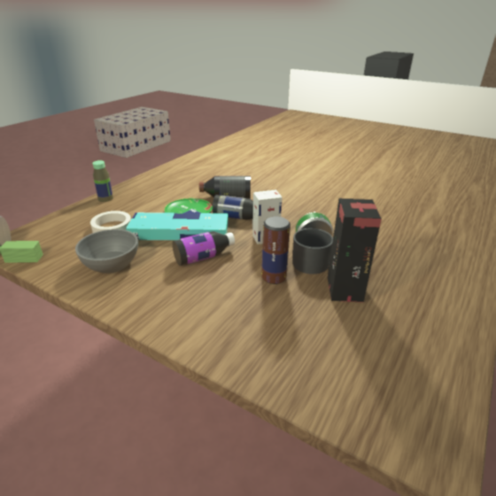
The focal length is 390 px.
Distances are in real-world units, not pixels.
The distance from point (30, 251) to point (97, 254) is 13.9 cm.
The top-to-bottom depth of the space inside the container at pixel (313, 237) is 6.4 cm.
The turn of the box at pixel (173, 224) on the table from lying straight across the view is 1°.
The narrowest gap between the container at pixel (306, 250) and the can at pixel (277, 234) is 3.1 cm.
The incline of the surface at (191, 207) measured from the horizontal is 0°.
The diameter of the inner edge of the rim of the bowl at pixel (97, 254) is 12.0 cm.
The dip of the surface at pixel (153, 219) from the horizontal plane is 0°.
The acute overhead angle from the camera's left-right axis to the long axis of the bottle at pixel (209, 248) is 28°.
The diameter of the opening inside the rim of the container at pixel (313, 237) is 7.9 cm.
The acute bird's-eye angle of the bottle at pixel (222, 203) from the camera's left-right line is 15°.
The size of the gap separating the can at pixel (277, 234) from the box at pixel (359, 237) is 8.6 cm.
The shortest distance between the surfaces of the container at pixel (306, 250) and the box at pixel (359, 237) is 1.8 cm.
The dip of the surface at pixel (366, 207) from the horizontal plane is 0°.
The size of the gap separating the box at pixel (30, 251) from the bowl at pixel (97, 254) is 10.0 cm.
